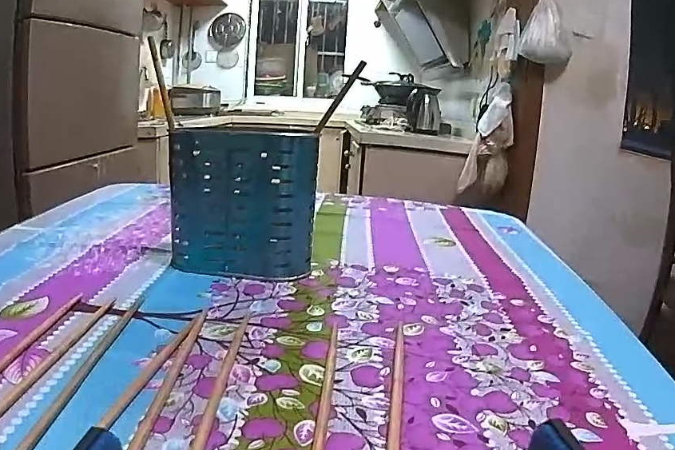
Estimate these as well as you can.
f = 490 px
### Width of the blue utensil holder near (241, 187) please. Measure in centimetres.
Roughly 14.1 centimetres.

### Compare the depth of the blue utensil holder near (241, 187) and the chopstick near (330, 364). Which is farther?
The blue utensil holder lies farther out.

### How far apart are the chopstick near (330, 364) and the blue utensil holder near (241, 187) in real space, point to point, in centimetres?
It's about 20.3 centimetres.

